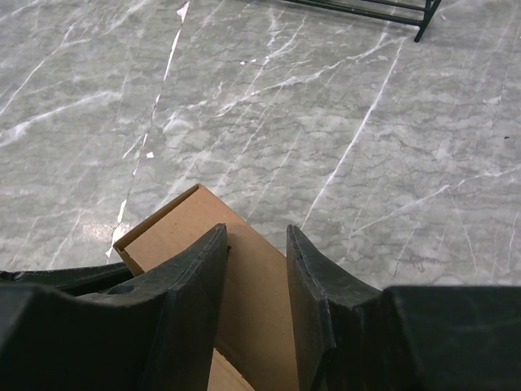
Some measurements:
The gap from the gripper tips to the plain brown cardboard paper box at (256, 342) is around 2 inches.
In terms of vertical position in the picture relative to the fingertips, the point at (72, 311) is further down.
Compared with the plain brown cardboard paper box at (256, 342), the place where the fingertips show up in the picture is higher.
